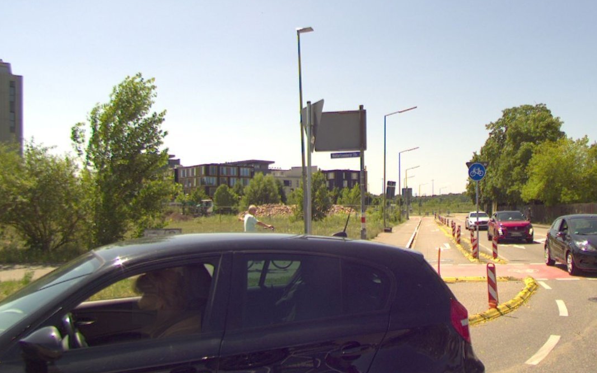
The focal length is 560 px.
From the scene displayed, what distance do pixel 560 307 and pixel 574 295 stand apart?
133 centimetres

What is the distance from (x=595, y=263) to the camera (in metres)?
12.4

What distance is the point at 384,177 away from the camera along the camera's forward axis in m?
40.6

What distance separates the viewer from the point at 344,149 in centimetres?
1572

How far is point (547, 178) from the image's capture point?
53147 millimetres

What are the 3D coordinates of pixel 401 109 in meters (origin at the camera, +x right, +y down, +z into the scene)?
(7.65, -5.42, 40.57)

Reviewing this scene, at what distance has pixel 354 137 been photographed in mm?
15707

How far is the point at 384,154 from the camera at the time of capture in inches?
1602

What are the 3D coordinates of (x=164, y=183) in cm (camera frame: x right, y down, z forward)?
(-445, -6, 1899)

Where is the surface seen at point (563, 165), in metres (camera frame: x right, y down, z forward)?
(26.16, -1.97, 53.45)

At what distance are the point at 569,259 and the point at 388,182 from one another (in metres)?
25.7

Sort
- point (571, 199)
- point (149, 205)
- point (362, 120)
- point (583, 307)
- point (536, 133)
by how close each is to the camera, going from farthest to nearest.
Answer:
point (536, 133)
point (571, 199)
point (149, 205)
point (362, 120)
point (583, 307)

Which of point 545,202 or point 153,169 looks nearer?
point 153,169

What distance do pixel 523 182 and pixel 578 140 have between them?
7156 mm

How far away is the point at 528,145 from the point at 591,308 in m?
56.0

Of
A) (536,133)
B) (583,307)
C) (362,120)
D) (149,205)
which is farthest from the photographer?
(536,133)

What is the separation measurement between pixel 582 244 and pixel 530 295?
4070 mm

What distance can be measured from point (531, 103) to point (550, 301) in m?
72.1

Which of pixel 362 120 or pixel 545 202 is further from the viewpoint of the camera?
pixel 545 202

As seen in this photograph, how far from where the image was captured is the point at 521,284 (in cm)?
1145

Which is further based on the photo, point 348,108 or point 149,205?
point 149,205

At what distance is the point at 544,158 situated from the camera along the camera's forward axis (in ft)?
178

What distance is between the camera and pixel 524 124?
62886mm
